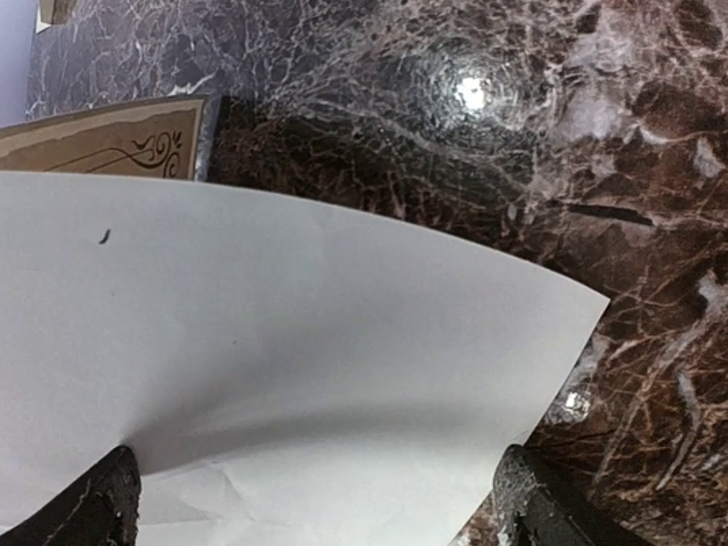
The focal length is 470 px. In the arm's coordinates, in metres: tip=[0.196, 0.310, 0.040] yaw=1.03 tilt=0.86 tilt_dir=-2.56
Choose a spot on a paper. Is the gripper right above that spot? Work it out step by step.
Paper: pixel (318, 374)
Spot straight below the gripper: (358, 454)
Offset right in the image ~ -0.002 m
Offset up in the image ~ 0.023 m
Image right, in the arm's axes = (cos(yaw), sin(yaw)) = (cos(1.03), sin(1.03)) = (0.515, 0.857)
Image up, in the arm's axes = (-sin(yaw), cos(yaw)) = (-0.857, 0.515)
Move = offset right * image right + offset up * image up = -0.002 * (0.515, 0.857) + 0.023 * (-0.857, 0.515) = (-0.021, 0.010) m
New position = tip + move = (0.196, 0.310) + (-0.021, 0.010) = (0.175, 0.320) m
Length of the move = sqrt((-0.021)**2 + 0.010**2) = 0.023 m
Lined up (within 0.02 m)? 0.023 >= 0.02, so no
